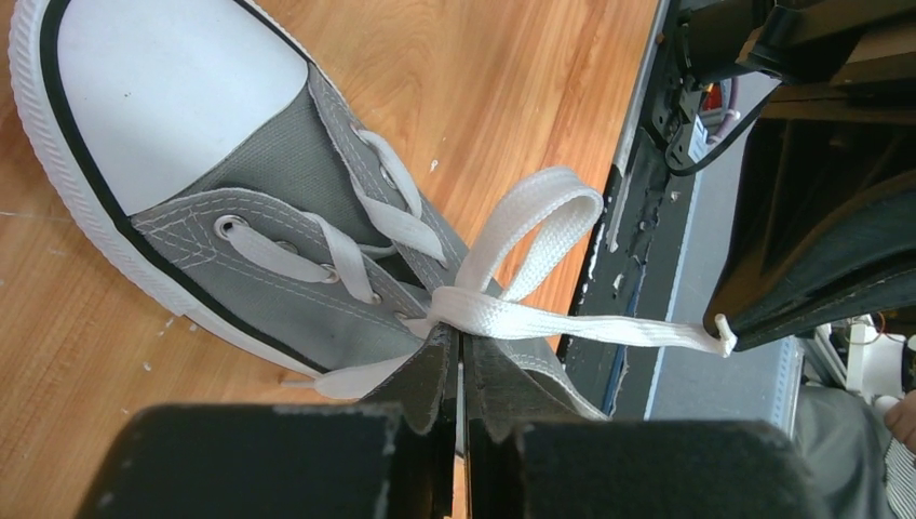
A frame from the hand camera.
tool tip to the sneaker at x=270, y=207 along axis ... 2 cm.
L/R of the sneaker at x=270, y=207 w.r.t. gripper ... Left.
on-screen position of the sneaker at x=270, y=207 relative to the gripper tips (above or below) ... Above.
